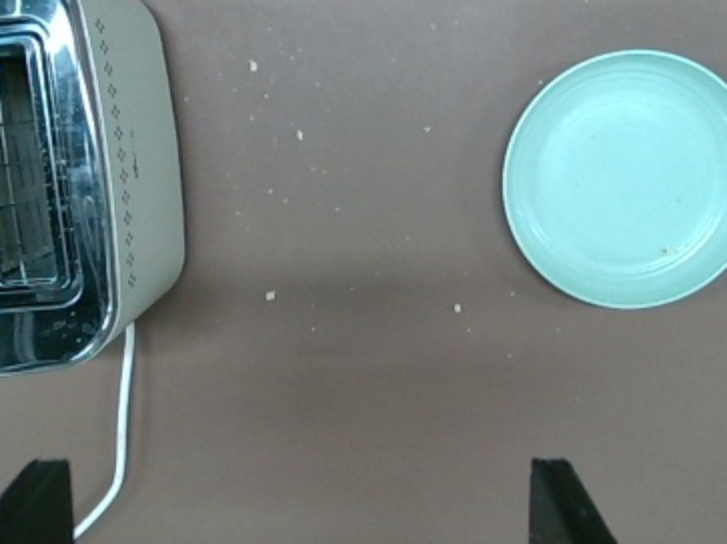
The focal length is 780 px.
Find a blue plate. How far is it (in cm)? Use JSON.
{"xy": [633, 173], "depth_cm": 60.3}
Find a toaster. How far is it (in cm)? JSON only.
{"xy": [47, 55], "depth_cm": 43.5}
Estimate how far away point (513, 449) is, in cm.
63.8
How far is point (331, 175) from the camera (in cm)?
61.8
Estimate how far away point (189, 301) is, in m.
0.634
